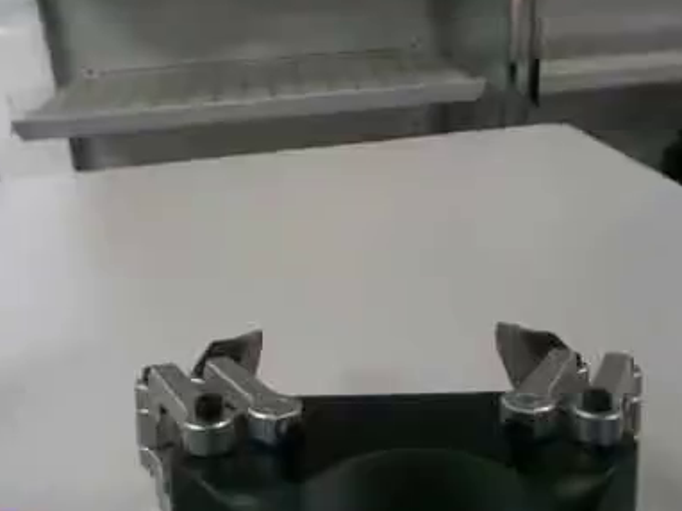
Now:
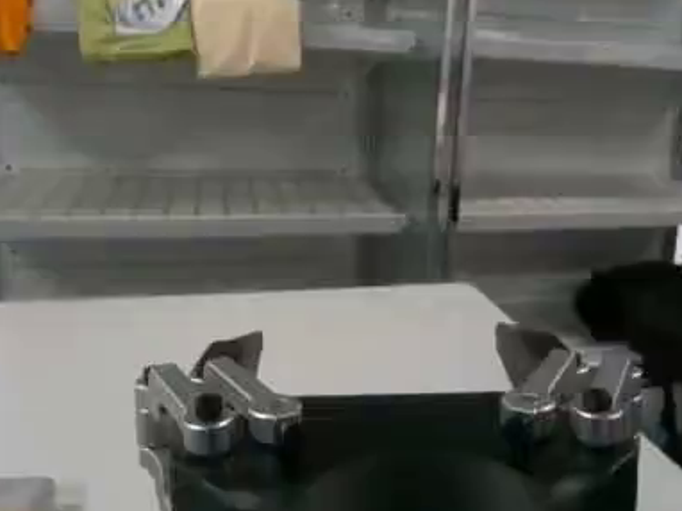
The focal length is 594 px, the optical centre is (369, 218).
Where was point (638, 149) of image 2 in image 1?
out of view
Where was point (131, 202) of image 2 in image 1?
[210, 91]
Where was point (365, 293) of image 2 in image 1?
[456, 139]
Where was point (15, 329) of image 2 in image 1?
[133, 187]
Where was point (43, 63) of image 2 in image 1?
out of view
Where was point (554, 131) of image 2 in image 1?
out of view
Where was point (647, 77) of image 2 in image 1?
out of view
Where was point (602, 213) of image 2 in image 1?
out of view
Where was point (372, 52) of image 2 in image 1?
out of view
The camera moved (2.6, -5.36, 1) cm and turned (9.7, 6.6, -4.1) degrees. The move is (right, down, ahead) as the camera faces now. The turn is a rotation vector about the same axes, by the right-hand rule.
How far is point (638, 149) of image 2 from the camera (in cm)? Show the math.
In image 1: out of view, so can't triangulate
Depth ≈ 177.2 cm
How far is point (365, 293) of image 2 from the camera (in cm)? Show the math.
In image 1: (456, 139)
Lens distortion: small
Without the rotation = (456, 139) rotated by (-9.7, -6.6, 4.1) degrees = (388, 244)
Disparity in y = 244 - 293 = -49 px
Pixels from centre = 244 - 218 = 26 px
Depth = (focal length · move down - pixels from centre · move ahead) / disparity = (594 · (-5.36) - 26 · 1) / (-49) = (-3183.84 - 26) / (-49) = -3209.84 / (-49) = 65.5 cm
